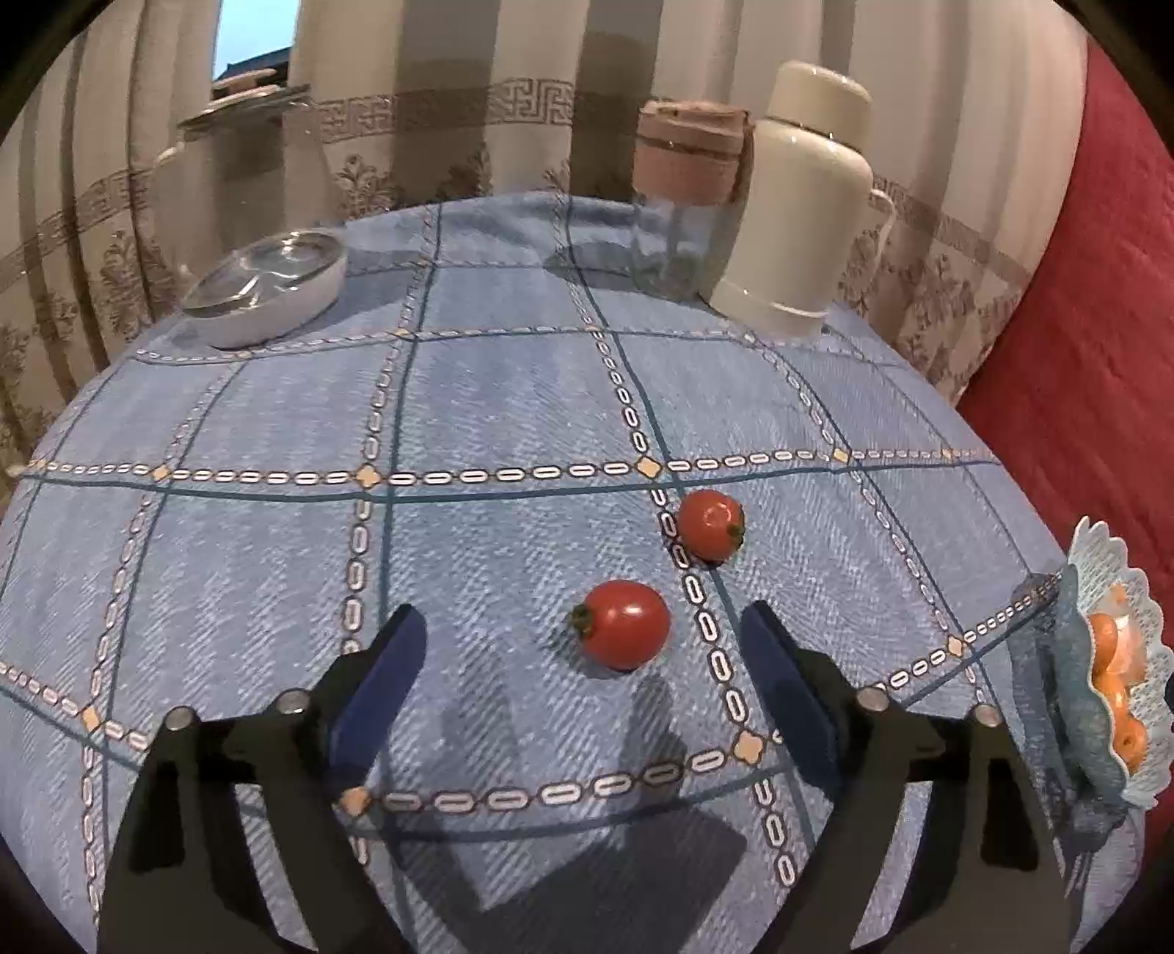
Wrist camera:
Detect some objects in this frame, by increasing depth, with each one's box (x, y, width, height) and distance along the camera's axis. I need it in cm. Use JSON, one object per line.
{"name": "red cherry tomato", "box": [569, 580, 102, 91], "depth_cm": 12.9}
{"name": "red cherry tomato", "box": [677, 489, 68, 74], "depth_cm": 16.7}
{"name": "cream thermos jug", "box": [703, 61, 193, 277], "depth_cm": 25.6}
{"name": "glass jar", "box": [630, 101, 116, 200], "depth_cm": 26.4}

